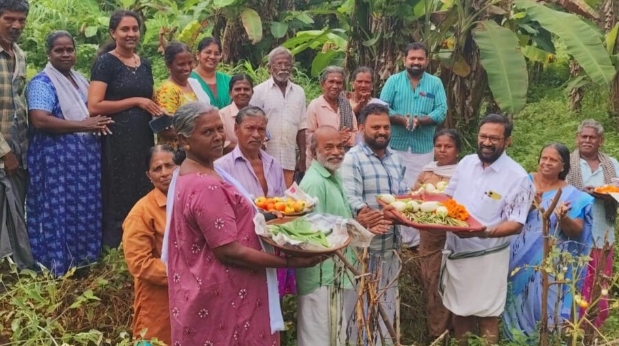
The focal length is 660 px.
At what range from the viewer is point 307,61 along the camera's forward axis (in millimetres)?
11086

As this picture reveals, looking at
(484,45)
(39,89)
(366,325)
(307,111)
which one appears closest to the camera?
(366,325)

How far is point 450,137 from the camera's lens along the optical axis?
4.97m

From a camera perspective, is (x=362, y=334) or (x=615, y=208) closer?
(x=362, y=334)

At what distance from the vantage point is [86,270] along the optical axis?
4473 millimetres

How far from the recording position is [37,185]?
4.25 meters

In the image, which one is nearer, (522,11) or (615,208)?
(615,208)

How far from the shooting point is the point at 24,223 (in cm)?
426

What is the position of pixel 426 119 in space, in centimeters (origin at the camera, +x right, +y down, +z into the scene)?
(102, -46, 574)

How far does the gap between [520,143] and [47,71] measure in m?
6.68

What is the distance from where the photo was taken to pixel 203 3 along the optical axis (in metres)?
8.89

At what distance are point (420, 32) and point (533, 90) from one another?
5384 mm

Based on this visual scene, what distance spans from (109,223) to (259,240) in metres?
1.91

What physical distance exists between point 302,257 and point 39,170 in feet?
7.16

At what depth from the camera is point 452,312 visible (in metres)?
4.28

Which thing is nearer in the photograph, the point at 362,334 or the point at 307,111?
the point at 362,334

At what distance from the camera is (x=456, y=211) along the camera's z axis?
12.7 feet

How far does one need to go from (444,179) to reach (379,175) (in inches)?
39.9

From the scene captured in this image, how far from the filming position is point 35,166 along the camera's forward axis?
425 cm

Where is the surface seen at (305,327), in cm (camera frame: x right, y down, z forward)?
(-2, 87, 371)

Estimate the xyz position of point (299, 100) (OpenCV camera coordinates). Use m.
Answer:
(-0.08, -0.57, 5.17)

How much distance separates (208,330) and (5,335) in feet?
3.80

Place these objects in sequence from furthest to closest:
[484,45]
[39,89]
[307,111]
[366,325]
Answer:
[484,45], [307,111], [39,89], [366,325]
